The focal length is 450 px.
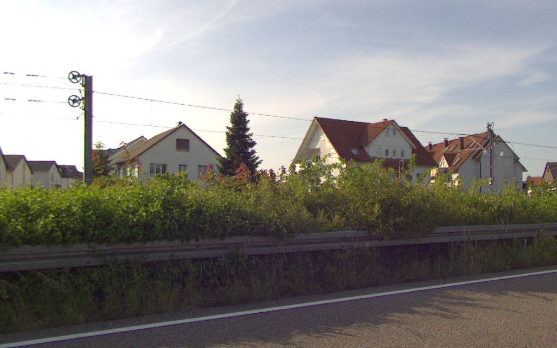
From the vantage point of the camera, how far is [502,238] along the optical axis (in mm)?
9630

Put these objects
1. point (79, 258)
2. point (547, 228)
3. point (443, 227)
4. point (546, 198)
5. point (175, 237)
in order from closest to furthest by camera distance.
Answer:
point (79, 258) → point (175, 237) → point (443, 227) → point (547, 228) → point (546, 198)

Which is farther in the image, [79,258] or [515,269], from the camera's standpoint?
[515,269]

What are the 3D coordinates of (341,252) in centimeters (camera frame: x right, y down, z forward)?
(101, 121, 720)

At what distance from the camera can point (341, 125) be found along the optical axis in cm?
5650

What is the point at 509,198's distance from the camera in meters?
11.1

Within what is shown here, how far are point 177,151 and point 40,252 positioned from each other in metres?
46.3

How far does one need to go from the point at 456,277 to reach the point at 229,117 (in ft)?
120

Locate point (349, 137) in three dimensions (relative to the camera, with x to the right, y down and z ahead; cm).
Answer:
(862, -425, 5500)

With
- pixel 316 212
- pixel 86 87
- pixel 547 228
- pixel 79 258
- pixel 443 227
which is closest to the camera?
pixel 79 258

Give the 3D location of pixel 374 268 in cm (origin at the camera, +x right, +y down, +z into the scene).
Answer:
(159, 150, 744)

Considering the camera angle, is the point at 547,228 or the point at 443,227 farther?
the point at 547,228

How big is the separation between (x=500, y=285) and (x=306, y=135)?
51.8 metres

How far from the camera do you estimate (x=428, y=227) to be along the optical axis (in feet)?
27.0

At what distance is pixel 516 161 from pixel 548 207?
209 feet

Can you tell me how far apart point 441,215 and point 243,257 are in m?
4.62

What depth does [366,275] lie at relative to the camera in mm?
7180

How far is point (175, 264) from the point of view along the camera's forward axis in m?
6.05

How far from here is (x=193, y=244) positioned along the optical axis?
6.24m

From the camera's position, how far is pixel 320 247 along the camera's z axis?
743cm

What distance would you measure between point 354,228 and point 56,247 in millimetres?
4581

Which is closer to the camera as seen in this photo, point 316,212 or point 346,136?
point 316,212

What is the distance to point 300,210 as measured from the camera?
777 centimetres
